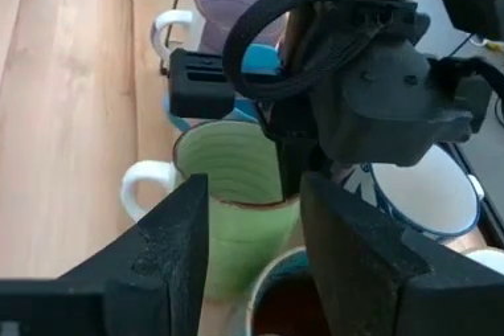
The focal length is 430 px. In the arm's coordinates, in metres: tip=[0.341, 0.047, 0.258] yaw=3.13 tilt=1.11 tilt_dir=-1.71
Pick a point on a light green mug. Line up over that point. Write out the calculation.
Light green mug: at (224, 150)
Going straight down, the gripper lands: below the picture
Gap right in the picture ≈ 0.031 m
Gap up in the picture ≈ 0.124 m
Picture right, in the arm's axes = (cos(yaw), sin(yaw)) = (cos(3.13), sin(3.13)) = (-1.000, 0.012)
Picture up, in the arm's axes = (-sin(yaw), cos(yaw)) = (-0.012, -1.000)
Move = gap right · picture right + gap up · picture up = 0.031 · (-1.000, 0.012) + 0.124 · (-0.012, -1.000) = (-0.032, -0.124) m
New position = tip + move = (0.341, 0.047) + (-0.032, -0.124) = (0.309, -0.077) m
Distance to move = √((-0.032)² + (-0.124)²) = 0.128 m
Lined up to begin with (within 0.02 m)? 0.128 ≥ 0.02, so no
